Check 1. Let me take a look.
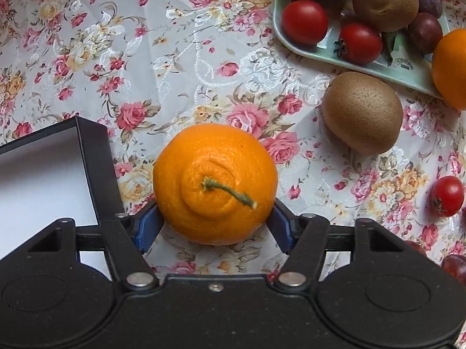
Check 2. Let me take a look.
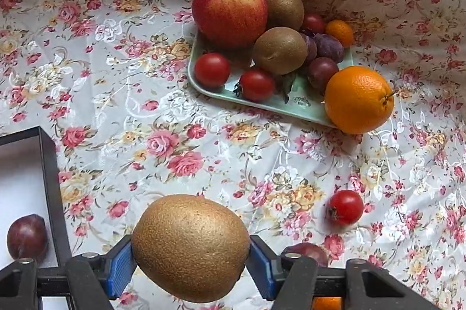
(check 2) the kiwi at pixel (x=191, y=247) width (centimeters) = 5.2
